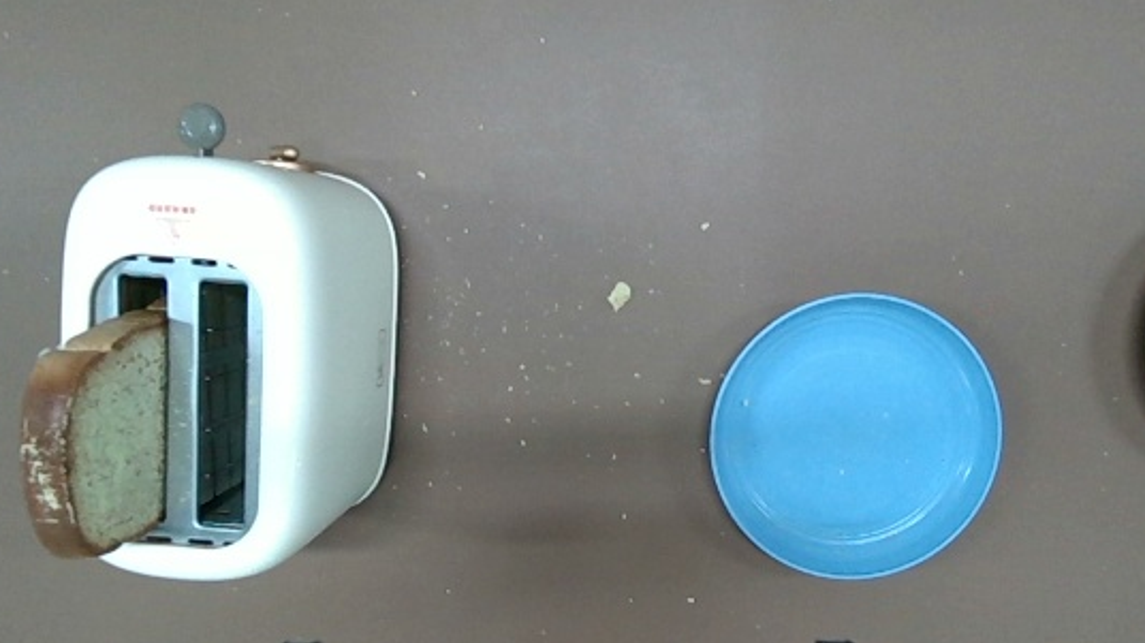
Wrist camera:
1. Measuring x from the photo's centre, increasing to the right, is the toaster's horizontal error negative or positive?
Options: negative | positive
negative
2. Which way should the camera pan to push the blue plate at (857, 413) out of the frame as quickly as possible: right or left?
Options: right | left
left
